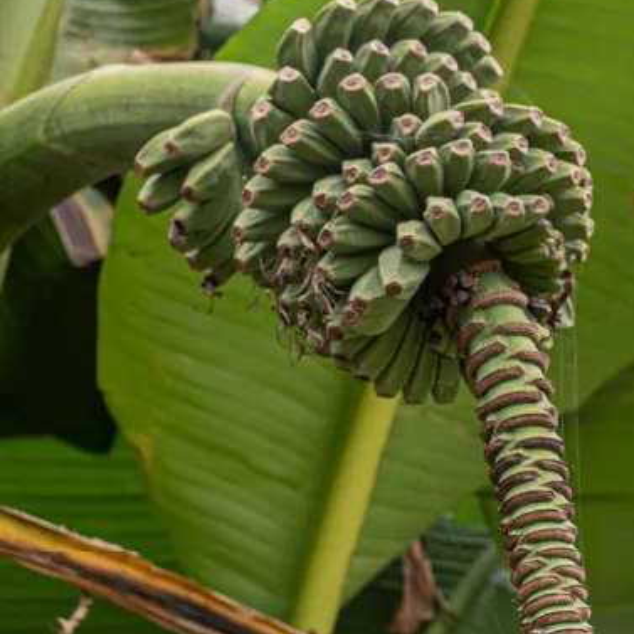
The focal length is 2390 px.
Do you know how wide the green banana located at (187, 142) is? 0.03 m
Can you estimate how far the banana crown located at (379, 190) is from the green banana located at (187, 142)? 0.24 m
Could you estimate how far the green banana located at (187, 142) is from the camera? 2.01 m
